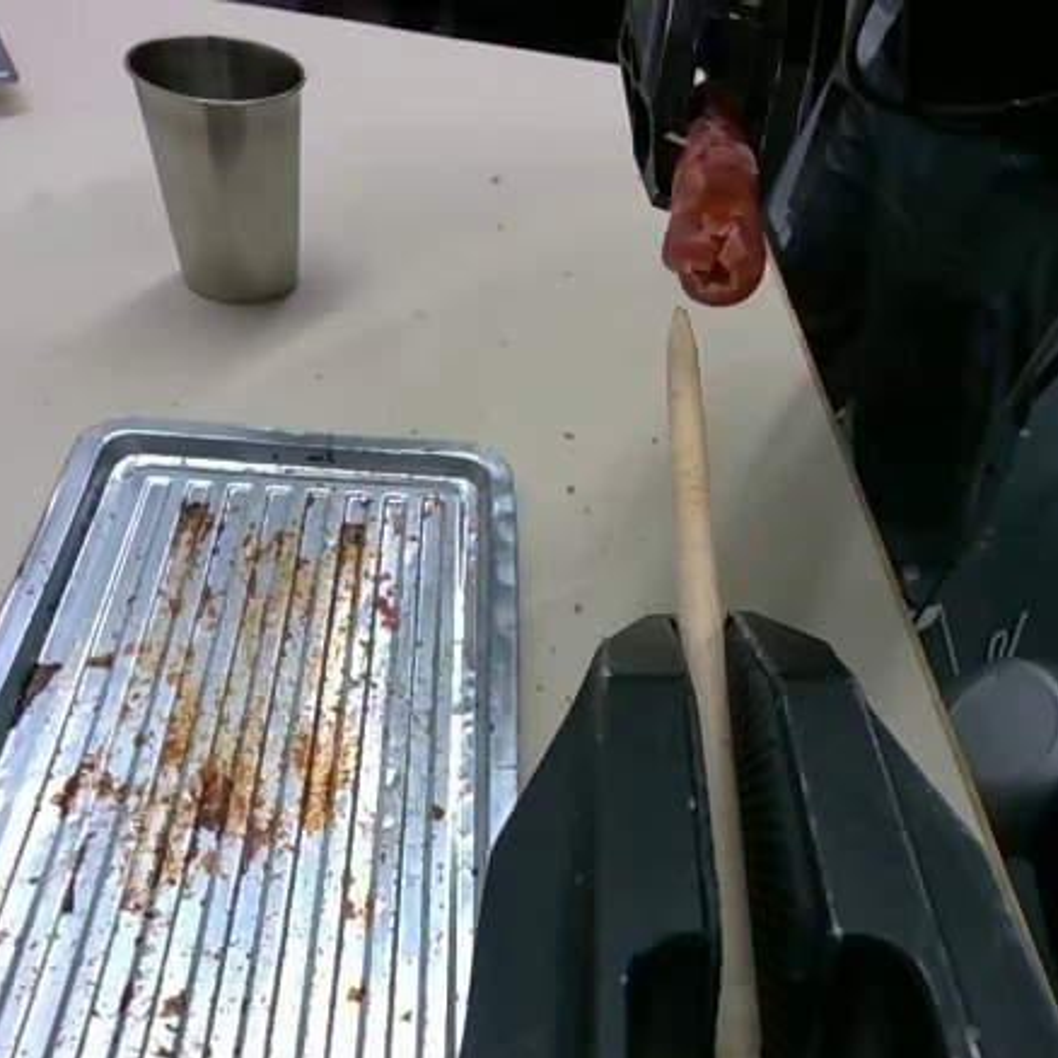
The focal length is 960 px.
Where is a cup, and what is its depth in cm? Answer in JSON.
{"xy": [237, 252], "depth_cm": 37.9}
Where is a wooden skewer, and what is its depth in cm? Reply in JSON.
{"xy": [733, 1049], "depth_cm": 6.7}
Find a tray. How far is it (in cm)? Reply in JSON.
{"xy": [175, 916], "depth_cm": 21.4}
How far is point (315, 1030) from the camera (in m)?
0.205
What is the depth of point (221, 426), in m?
0.323
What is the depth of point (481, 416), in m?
0.360
